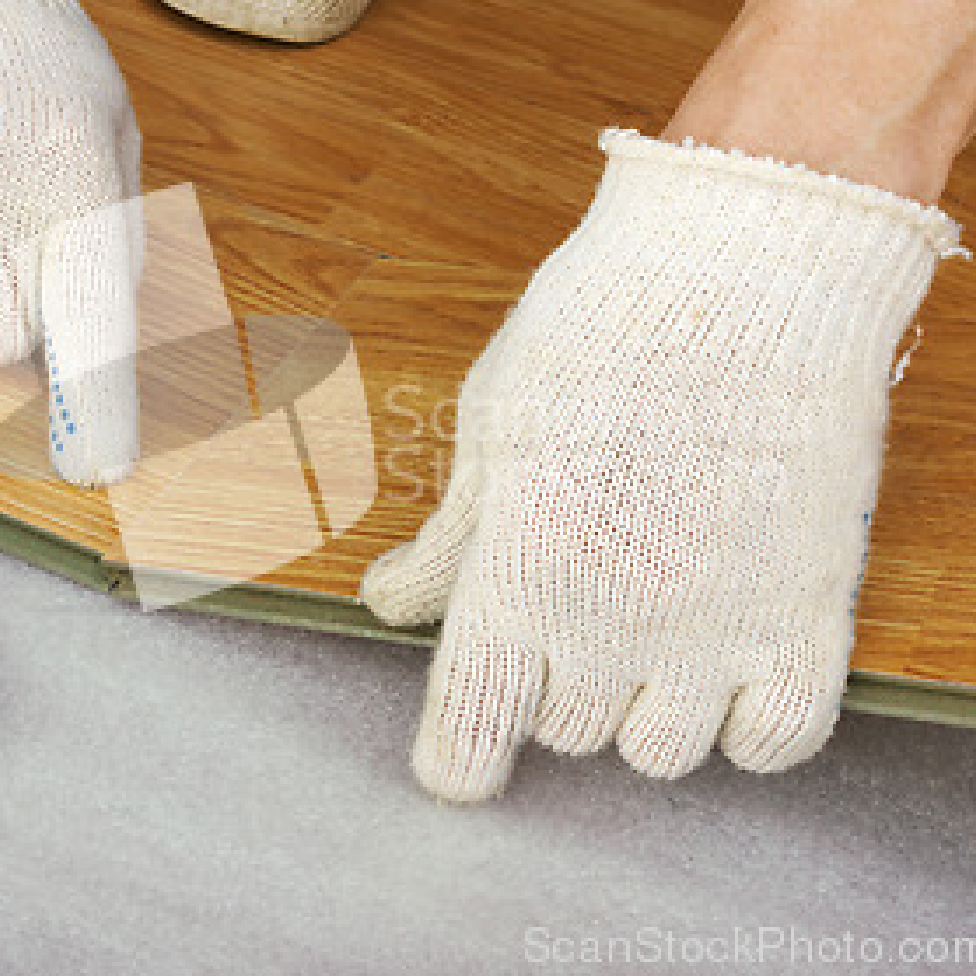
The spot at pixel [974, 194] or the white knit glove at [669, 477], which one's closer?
white knit glove at [669, 477]
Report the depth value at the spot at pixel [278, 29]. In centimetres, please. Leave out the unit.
106.6
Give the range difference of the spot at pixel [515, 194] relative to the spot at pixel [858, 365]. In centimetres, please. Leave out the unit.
23.3
